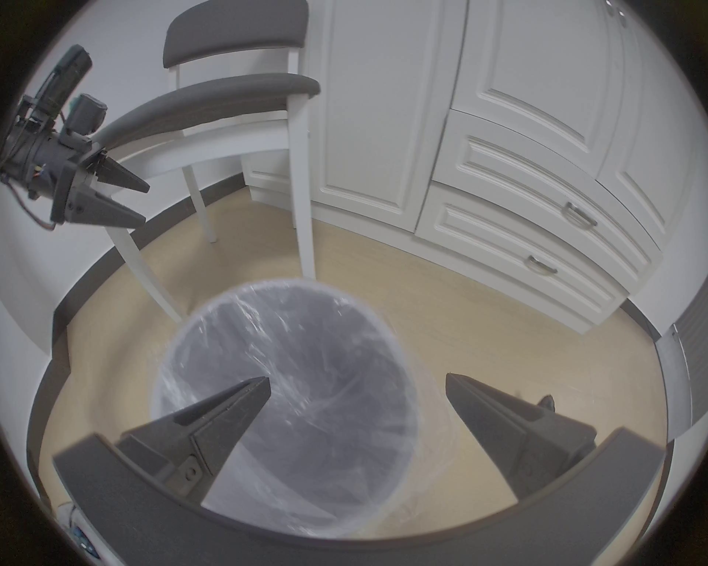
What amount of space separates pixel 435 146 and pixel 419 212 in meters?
0.188

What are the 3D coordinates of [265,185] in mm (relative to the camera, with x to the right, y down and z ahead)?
(-379, -423, 721)

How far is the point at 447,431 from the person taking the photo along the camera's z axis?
29.1 cm

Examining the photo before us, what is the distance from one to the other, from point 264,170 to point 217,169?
371mm

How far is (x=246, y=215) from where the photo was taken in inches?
29.17

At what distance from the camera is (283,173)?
0.642m

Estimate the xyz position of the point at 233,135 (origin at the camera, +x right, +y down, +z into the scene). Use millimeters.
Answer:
(-147, -182, 172)

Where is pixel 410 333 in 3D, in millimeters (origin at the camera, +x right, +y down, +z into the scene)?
(134, 117, 437)

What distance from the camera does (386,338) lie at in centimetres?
16.6

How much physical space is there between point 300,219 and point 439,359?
0.406 meters

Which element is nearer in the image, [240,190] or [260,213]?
[260,213]

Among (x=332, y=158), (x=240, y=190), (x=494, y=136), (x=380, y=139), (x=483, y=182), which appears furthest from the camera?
(x=240, y=190)

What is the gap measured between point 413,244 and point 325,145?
42.5 cm

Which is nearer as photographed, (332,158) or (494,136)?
(494,136)

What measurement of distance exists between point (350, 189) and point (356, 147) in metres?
0.137

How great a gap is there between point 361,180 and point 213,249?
1.836 ft

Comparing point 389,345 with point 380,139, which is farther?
point 380,139

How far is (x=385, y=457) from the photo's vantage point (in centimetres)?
11.7

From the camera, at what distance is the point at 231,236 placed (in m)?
0.634

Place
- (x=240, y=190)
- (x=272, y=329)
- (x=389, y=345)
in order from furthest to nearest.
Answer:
(x=240, y=190)
(x=272, y=329)
(x=389, y=345)

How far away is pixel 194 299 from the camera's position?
0.438 metres

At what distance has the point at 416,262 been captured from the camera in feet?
2.031

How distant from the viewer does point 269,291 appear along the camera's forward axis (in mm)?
195
